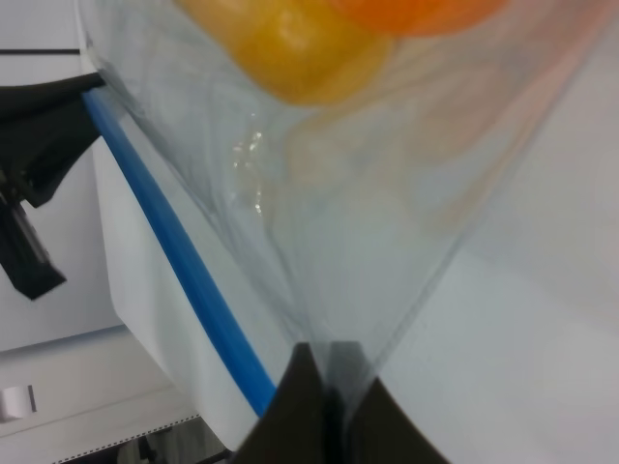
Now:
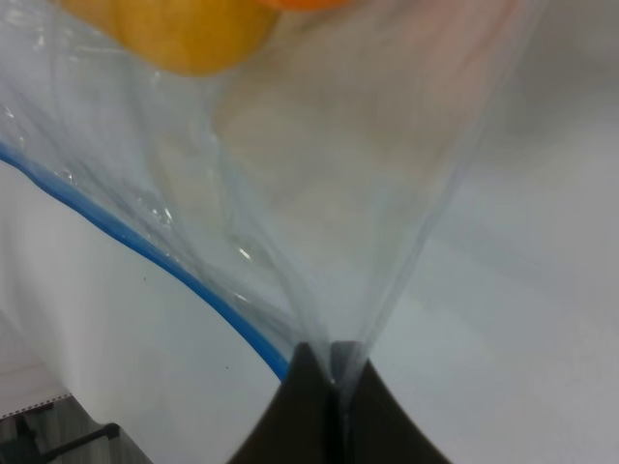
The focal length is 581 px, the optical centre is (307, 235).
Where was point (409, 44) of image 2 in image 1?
[547, 73]
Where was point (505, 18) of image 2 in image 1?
out of view
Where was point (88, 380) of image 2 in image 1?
[216, 405]
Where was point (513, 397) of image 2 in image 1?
out of view
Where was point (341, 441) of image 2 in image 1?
on the gripper
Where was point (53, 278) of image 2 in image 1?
[182, 308]
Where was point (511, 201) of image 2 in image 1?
out of view
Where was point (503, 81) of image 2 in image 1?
out of view
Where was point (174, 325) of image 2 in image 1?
hidden
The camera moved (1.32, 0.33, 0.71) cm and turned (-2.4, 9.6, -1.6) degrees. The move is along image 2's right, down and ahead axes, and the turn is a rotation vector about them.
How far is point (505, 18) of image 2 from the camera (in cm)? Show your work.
In image 1: out of view, so can't triangulate
Estimated depth ≈ 16.5 cm
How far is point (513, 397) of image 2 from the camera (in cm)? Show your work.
In image 1: out of view, so can't triangulate
Estimated depth ≈ 18.4 cm
